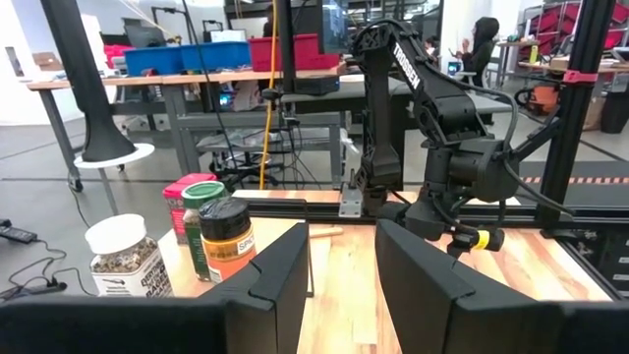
1. If the robot collected items in top-down order as shown in the photo, which of the green-lidded jar near (x=208, y=191) or the small jar near (x=128, y=266) would be collected earlier?
the green-lidded jar
2. A puck slides from the green-lidded jar near (x=208, y=191) horizontally toward the left border of the image. Will it go over the image's central vertical line?
no
3. In an unaltered print of this photo, which half, left or right, should you tell a friend to check for the green-lidded jar near (x=208, y=191)?
left
4. With respect to the small jar near (x=128, y=266), does a leftward slide of the gripper in the camera image move it away from it or toward it?
toward it
